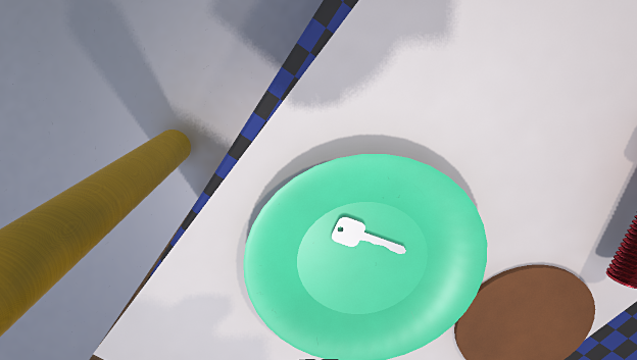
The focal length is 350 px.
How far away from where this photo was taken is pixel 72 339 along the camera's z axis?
1.129m

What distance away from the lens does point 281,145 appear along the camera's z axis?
8.31 inches

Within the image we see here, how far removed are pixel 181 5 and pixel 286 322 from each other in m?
0.828

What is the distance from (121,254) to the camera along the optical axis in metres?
1.033

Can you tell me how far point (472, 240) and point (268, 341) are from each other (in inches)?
6.31

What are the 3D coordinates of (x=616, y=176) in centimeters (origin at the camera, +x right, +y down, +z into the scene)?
(18.5, -0.2, 23.1)

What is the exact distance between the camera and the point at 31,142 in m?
0.907

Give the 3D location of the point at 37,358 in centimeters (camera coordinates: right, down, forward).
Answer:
(-95.6, 60.6, 114.8)

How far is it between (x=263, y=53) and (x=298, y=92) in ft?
2.388

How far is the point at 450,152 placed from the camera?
219mm

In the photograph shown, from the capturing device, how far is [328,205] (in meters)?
0.219

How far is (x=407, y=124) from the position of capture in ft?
0.694

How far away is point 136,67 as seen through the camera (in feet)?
2.828
